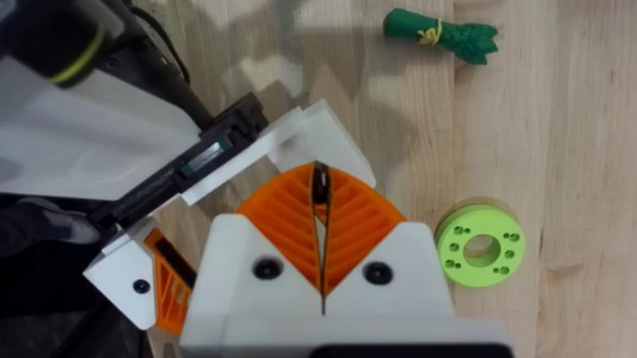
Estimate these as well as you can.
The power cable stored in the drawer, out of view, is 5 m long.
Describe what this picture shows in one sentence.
A white and orange gripper is over a light wooden surface with a bright green ring-shaped part and a dark green bundle tied with a yellow band, and another gripper is partly in view on the left.
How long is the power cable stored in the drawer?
5 m
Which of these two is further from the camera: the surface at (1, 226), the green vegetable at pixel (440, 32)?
The surface at (1, 226).
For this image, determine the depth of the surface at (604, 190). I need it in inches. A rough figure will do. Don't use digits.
Sixteen inches.
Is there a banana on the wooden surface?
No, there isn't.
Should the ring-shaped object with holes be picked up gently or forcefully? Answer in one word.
Gently
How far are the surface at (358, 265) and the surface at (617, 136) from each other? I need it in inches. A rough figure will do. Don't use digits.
Fifteen inches.
